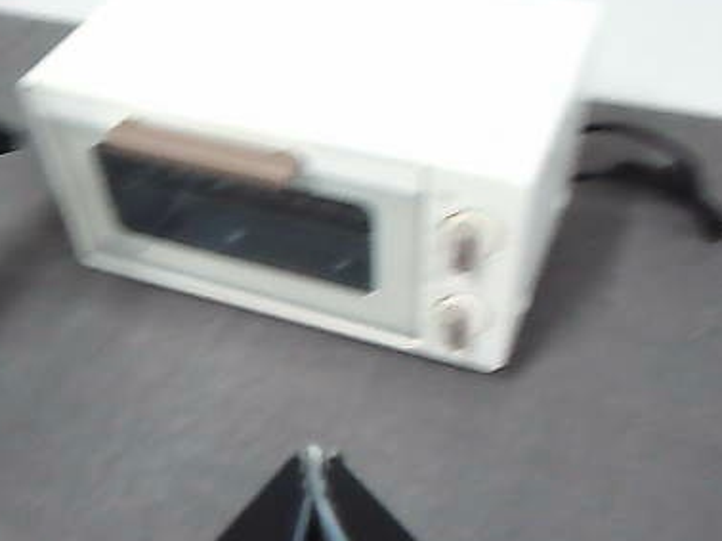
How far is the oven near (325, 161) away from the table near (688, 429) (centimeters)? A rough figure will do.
About 32 centimeters.
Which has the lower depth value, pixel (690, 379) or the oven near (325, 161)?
The oven near (325, 161).
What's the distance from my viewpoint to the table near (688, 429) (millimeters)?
About 626 millimeters.
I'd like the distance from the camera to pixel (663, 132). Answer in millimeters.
About 872 millimeters.
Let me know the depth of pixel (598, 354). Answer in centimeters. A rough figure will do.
About 68 centimeters.
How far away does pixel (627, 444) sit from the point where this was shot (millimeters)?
About 617 millimeters.
